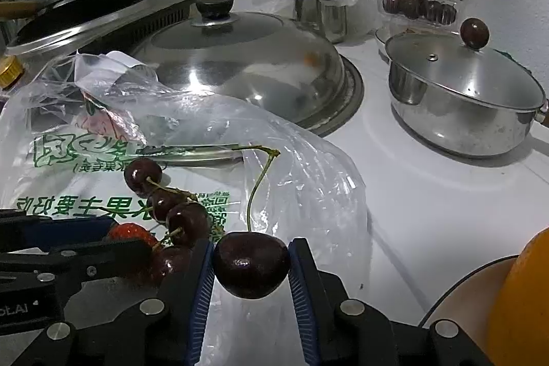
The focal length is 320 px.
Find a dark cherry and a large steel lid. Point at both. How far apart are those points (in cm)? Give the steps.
Dark cherry: pixel (251, 265), depth ≈ 10.7 cm
Large steel lid: pixel (240, 70), depth ≈ 27.8 cm
Gap across the image ≈ 12.1 cm
Depth gap = 27.8 - 10.7 = 17.1 cm
Distance = sqrt(gap across the image^2 + depth gap^2) = sqrt(12.1^2 + 17.1^2) = 20.9 cm
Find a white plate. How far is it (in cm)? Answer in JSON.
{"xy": [468, 293], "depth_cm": 11.7}
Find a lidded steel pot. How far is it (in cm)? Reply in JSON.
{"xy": [466, 96], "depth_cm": 19.0}
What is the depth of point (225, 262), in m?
0.110
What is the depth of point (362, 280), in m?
0.164
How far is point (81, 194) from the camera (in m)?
0.238
